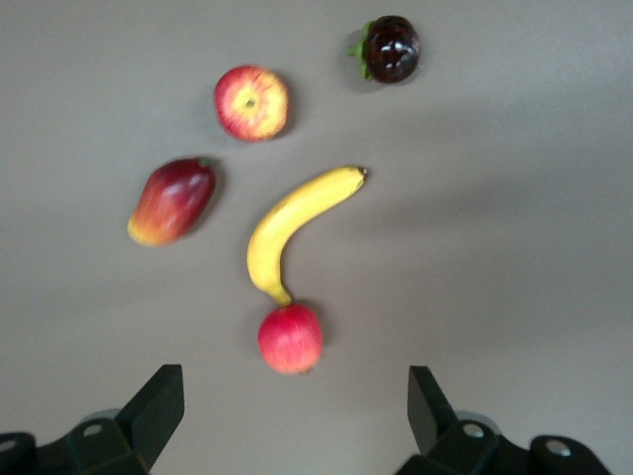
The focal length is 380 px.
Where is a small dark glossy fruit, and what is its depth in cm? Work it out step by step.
Location: (390, 48)
Endpoints: (359, 57), (419, 43)
Size in pixels = √((419 − 359)² + (57 − 43)²) = 62 px
Physical size ≈ 5.8 cm
Depth = focal length × physical size / size in pixels = 380 × 5.8 / 62 = 35.5 cm
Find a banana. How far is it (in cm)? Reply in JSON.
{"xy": [292, 224], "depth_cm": 42.9}
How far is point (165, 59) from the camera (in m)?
0.420
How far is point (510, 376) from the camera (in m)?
0.508
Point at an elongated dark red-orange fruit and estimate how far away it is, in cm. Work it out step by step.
Location: (171, 201)
Endpoints: (151, 246), (195, 157)
Size in pixels = √((195 − 151)² + (246 − 157)²) = 99 px
Physical size ≈ 11.5 cm
Depth = focal length × physical size / size in pixels = 380 × 11.5 / 99 = 44.1 cm
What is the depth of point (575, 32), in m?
0.395
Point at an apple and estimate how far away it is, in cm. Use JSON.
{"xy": [250, 103], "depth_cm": 36.9}
